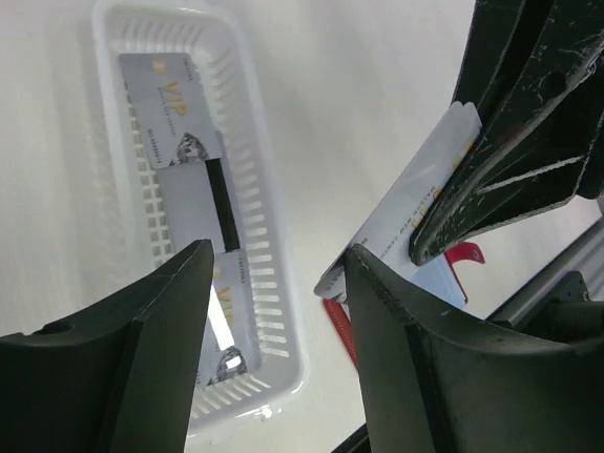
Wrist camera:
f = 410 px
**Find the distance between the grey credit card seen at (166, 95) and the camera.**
~11.6 in

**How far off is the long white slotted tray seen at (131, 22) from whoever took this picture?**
~10.7 in

